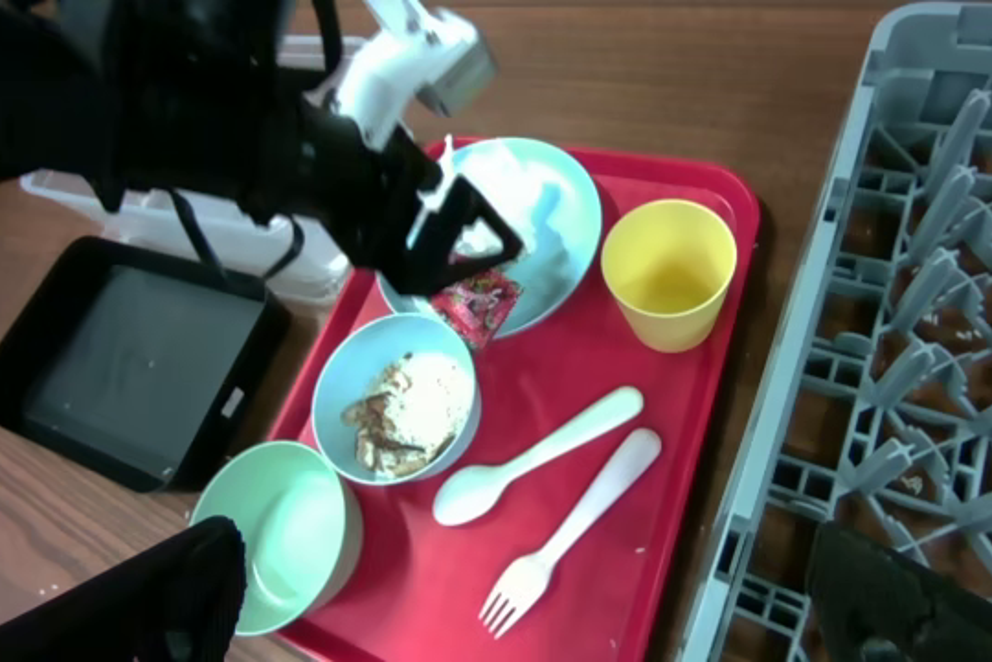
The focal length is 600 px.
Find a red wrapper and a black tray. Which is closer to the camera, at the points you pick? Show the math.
Red wrapper: at (476, 302), depth ~ 42.0 cm
Black tray: at (120, 376), depth ~ 52.9 cm
Comparison: 42.0 < 52.9
Closer to the camera: red wrapper
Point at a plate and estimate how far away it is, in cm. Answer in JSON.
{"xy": [550, 273], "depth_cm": 45.4}
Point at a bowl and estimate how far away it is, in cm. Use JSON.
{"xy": [280, 490], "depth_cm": 43.1}
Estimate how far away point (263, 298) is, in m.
0.51
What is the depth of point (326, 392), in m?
0.42
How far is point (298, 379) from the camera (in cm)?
46.2
